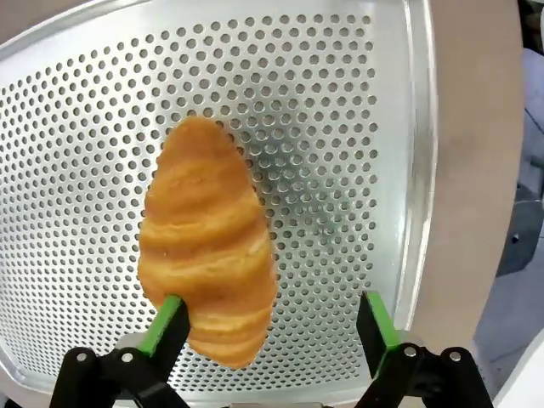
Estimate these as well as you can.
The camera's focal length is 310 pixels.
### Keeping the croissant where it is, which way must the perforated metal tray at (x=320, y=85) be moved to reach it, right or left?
Left

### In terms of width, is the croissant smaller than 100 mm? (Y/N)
Y

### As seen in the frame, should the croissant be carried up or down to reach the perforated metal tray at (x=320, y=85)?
Up

